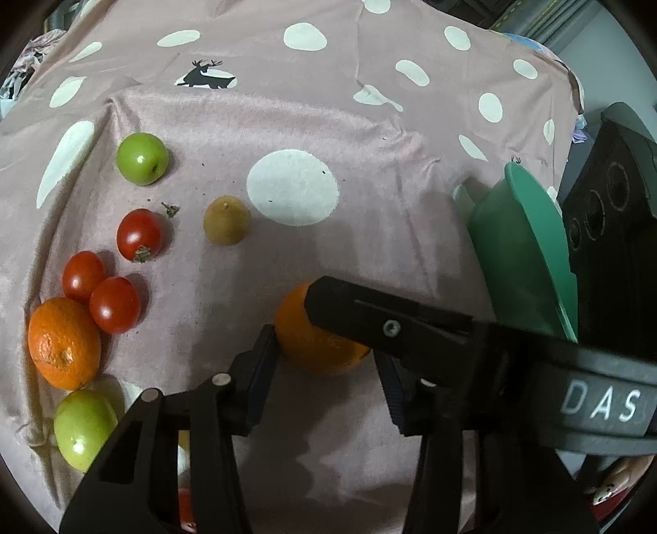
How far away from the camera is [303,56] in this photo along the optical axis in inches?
9.96

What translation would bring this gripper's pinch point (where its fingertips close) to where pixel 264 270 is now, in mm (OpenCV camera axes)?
(-36, -34, 9)

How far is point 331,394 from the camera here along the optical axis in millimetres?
123

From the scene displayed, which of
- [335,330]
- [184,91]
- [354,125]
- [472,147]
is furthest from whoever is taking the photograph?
[472,147]

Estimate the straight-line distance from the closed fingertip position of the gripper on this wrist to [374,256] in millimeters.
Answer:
65

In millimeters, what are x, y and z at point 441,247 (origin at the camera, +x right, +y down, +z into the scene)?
(83, -16, 172)

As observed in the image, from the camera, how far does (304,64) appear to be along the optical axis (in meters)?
0.25

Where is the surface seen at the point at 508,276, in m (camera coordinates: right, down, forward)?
(0.122, 0.005, 0.140)

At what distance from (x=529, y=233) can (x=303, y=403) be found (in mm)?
171

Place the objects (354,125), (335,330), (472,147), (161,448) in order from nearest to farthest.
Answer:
1. (161,448)
2. (335,330)
3. (354,125)
4. (472,147)

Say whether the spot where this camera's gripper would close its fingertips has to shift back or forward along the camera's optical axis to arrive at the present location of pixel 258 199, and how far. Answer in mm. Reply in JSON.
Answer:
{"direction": "forward", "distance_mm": 27}

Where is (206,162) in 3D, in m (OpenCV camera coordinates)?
(-0.087, -0.075, 0.152)

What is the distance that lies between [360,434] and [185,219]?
0.16m

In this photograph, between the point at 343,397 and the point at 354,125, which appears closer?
the point at 343,397

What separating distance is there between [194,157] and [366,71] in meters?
0.30

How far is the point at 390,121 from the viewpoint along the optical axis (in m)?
0.20

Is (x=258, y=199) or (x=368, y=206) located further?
(x=368, y=206)

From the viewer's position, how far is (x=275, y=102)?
0.524 ft

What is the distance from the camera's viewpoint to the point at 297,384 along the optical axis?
0.12 m

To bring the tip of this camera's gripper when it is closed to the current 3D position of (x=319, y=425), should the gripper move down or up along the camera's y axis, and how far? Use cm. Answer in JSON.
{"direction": "down", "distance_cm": 4.7}

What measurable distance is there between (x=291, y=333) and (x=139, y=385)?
0.09 m

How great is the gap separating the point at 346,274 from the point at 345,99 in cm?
20.6

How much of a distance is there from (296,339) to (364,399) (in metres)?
0.06

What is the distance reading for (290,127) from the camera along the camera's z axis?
0.17 m

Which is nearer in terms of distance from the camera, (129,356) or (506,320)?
(129,356)

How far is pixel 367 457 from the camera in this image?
112mm

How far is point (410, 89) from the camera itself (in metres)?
0.32
